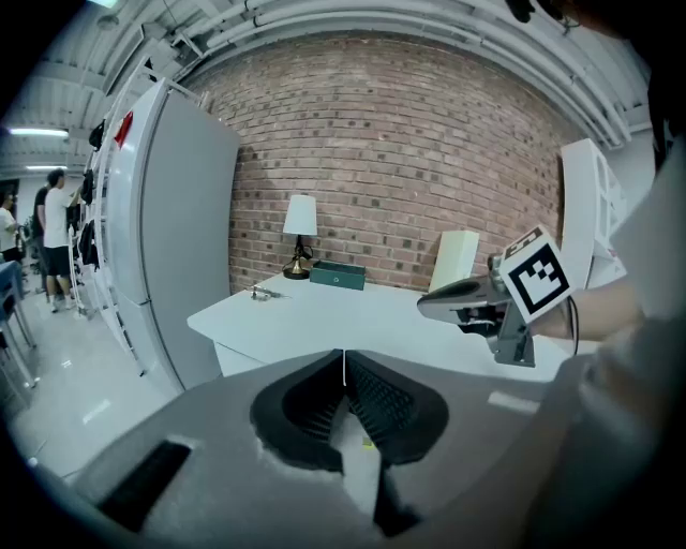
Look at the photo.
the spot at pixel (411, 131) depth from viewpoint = 0.64 m
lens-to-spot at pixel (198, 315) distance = 0.34 m
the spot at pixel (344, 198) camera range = 0.76 m
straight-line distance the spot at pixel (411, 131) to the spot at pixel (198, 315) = 1.15 m
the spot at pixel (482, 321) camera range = 0.15 m
